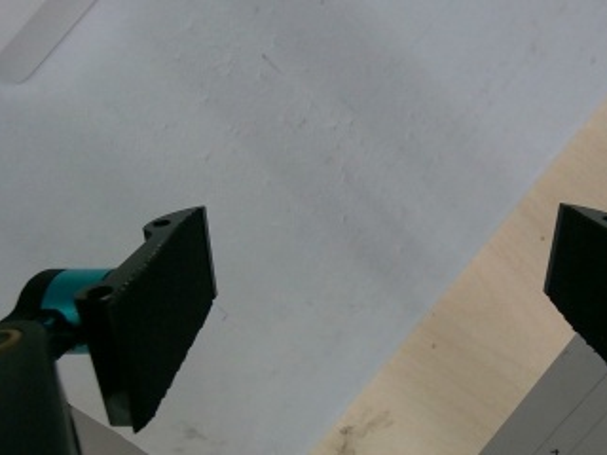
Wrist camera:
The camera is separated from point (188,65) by 0.242 metres.
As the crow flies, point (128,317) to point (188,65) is 0.205 metres.
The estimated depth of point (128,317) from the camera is 0.071 metres.
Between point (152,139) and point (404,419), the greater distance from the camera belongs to point (404,419).
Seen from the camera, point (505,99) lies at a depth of 0.252 metres.
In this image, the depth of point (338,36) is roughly 0.244 metres.
